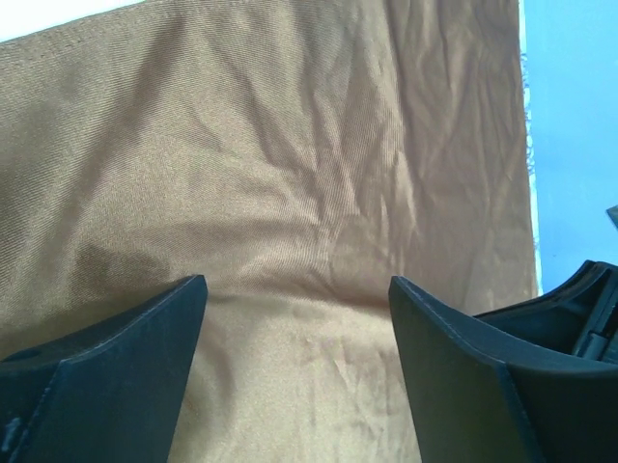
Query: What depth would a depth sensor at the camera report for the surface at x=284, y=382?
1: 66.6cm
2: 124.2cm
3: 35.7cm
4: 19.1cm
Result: 4
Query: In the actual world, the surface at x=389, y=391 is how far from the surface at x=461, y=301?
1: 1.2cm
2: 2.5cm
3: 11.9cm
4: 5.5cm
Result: 3
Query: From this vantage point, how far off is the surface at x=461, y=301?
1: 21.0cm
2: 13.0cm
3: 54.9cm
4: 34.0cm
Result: 4
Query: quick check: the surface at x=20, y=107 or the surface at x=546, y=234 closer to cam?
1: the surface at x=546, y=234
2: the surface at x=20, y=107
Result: 2
